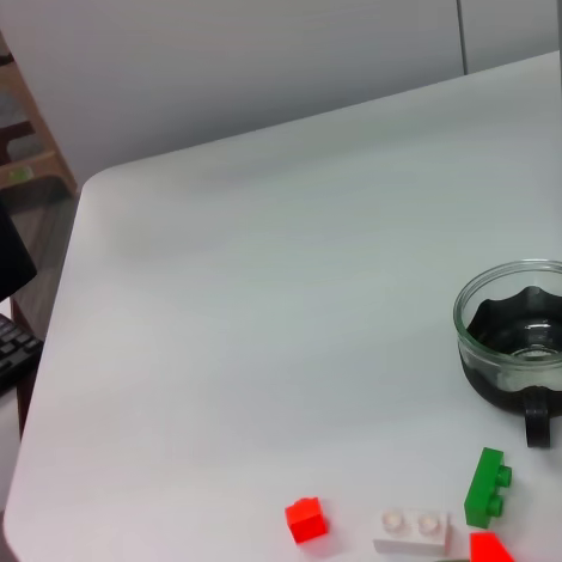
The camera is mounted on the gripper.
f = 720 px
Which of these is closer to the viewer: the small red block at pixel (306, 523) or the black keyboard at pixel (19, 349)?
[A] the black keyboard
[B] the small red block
[B] the small red block
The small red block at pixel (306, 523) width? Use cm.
1.5 centimetres
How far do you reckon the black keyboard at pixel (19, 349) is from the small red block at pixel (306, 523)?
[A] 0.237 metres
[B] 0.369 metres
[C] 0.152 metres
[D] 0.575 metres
[D] 0.575 metres
